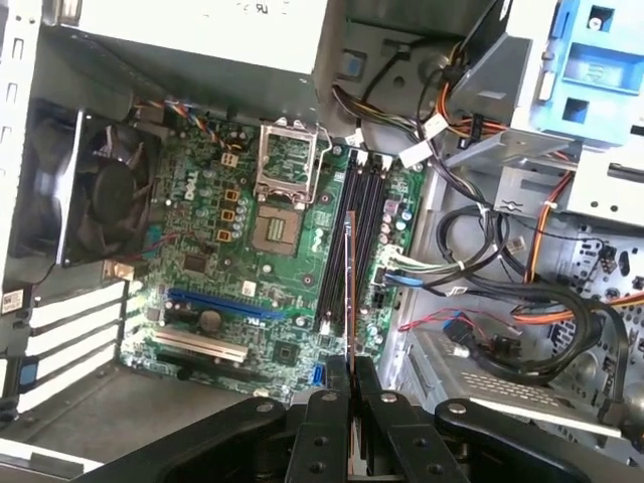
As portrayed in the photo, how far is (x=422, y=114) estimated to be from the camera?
0.350 m

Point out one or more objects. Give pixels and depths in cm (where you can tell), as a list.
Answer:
- black fan [101, 197]: 25.1 cm
- ram [349, 283]
- processor socket [279, 227]: 35.7 cm

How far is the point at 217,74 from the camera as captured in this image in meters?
0.245

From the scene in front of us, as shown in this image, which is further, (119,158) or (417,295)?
(417,295)

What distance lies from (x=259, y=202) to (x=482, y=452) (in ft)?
0.949

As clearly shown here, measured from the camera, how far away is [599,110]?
0.188 m

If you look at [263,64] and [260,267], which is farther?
[260,267]

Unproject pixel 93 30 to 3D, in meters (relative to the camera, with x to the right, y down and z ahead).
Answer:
(-0.123, -0.116, 0.211)

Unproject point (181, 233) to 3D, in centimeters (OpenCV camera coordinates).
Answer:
(-12.9, -1.1, 36.4)

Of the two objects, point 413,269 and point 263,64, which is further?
point 413,269

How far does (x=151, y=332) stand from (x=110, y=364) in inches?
1.93

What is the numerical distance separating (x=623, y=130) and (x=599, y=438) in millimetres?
194

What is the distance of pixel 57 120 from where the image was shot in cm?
22.4

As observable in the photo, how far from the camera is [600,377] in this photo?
29.0cm

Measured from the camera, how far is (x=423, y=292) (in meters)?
0.365

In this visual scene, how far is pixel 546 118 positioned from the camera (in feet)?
0.632

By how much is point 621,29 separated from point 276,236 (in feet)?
0.878

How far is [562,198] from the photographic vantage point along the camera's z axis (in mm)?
299
